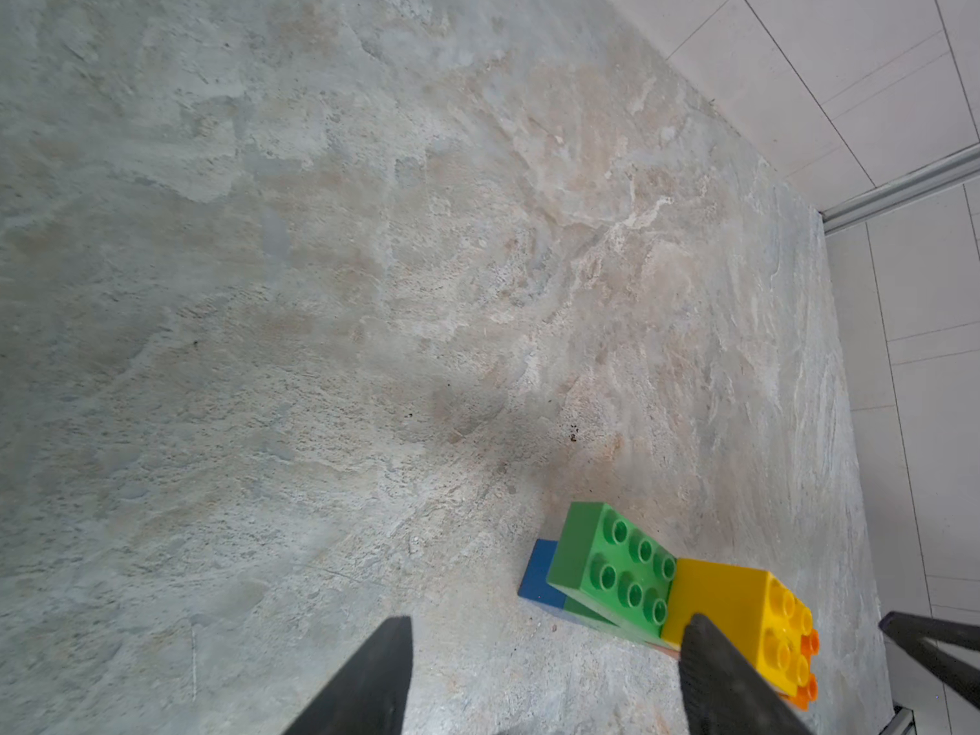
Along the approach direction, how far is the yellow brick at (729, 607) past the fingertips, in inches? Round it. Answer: 2in
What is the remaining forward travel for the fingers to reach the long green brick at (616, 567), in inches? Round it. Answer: 2in
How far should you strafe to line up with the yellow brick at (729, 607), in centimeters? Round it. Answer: Right by 7cm
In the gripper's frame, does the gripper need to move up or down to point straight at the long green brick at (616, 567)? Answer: Down
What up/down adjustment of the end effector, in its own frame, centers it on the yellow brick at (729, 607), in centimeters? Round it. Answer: Down by 5cm
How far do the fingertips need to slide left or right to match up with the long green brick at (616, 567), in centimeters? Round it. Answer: Right by 3cm
